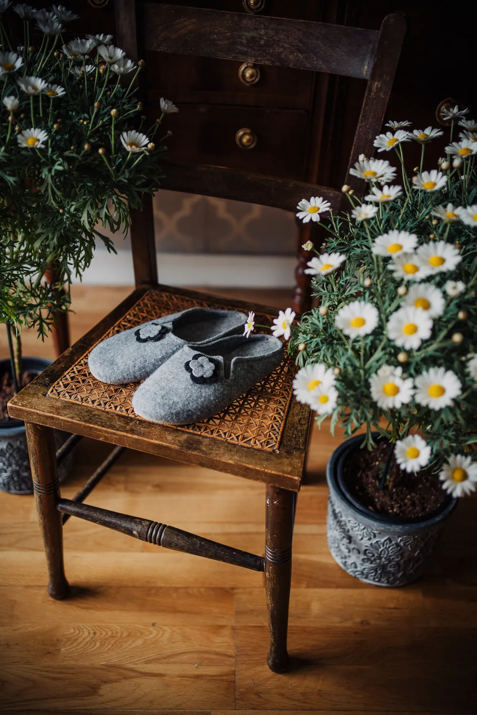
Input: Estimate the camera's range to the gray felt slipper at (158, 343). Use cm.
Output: 124.6 centimetres
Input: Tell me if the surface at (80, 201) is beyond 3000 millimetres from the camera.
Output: no
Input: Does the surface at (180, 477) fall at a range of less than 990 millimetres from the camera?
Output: no
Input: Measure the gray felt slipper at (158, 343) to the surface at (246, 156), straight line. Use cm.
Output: 50.2 centimetres
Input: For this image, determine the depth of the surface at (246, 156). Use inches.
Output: 62.2 inches
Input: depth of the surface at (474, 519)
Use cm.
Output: 154.8 centimetres
